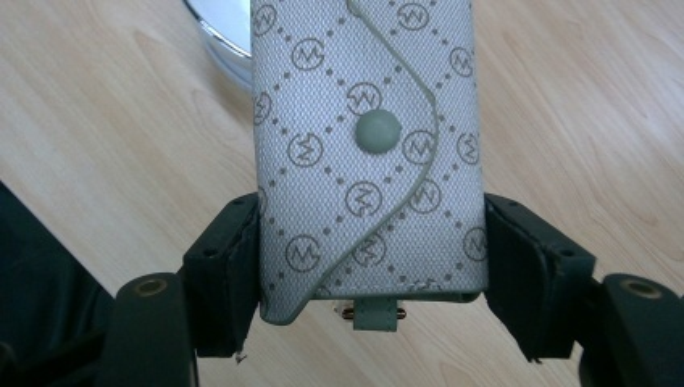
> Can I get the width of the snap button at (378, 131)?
Roughly 1.1 centimetres.
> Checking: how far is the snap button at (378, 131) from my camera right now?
Roughly 8.1 centimetres.
